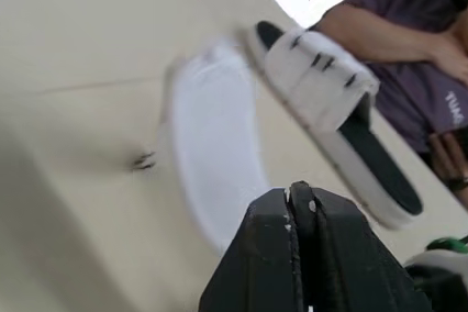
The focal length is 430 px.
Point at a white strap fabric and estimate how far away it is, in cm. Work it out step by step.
Position in the image: (320, 80)
Edges: (285, 34), (350, 113)
Span in pixels = sqrt((350 - 285)^2 + (113 - 34)^2) = 102 px
Actual span: about 10.4 cm
Distance = focal length * actual span / span in pixels = 430 * 10.4 / 102 = 43.8 cm
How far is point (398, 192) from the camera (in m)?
0.422
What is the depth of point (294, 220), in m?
0.083
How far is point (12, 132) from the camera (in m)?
0.204
